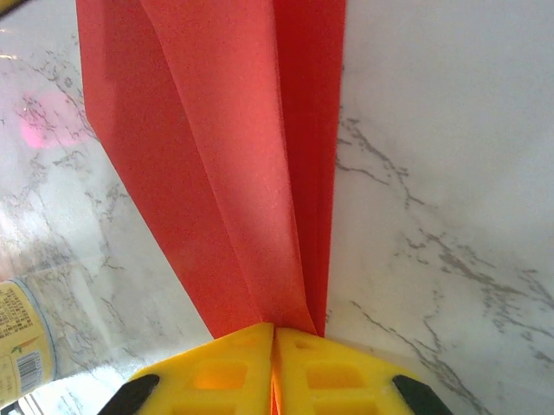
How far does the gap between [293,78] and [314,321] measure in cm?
5.7

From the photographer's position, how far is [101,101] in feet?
0.39

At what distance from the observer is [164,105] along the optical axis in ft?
0.34

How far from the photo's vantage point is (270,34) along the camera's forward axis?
0.07 meters

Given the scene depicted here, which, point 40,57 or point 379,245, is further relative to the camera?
point 40,57

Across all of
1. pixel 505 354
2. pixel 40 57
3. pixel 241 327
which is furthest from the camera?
pixel 40 57

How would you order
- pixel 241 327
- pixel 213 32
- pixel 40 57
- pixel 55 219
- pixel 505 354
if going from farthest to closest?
pixel 55 219
pixel 40 57
pixel 241 327
pixel 213 32
pixel 505 354

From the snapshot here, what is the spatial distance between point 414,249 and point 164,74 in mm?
84

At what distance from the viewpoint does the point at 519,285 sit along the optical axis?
0.06 meters

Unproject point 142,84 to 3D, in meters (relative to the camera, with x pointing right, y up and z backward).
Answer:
(-0.042, 0.040, -0.107)

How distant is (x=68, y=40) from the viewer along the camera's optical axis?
12.5cm

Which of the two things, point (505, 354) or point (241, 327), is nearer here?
point (505, 354)

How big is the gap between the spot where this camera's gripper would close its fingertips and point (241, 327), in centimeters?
1.4

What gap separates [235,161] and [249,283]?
0.03m

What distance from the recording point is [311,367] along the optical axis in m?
0.07

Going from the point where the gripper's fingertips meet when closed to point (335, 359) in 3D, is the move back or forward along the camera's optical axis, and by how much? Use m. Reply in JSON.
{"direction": "back", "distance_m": 0.023}

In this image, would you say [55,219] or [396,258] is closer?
[396,258]

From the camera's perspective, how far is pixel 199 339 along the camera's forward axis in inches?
4.57

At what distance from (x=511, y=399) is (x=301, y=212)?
0.05m

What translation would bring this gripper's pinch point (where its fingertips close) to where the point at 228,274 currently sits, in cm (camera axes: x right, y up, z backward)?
(-1.5, 1.7, -0.8)

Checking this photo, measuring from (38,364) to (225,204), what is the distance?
0.641 ft

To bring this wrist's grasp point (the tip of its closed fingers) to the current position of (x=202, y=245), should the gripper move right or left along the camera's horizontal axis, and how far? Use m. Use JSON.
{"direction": "left", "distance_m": 0.024}

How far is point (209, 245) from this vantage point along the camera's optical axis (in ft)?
0.34

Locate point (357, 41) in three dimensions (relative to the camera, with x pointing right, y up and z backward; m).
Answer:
(0.015, 0.032, -0.064)

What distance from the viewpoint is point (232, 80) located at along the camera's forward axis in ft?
0.27

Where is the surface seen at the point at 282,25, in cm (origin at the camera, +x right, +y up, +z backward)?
(0.1, 3.9, -7.1)

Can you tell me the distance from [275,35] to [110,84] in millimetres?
72
